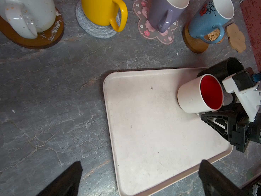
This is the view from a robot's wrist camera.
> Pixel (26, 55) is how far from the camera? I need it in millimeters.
I'd estimate 255 mm.
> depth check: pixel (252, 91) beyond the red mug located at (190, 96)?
No.
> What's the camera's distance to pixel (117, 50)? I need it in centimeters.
Around 31.4 cm.
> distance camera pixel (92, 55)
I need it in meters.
Approximately 0.293 m.
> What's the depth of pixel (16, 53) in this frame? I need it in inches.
Roughly 9.9 in.
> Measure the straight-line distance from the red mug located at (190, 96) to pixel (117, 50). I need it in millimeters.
Close to 218 mm.
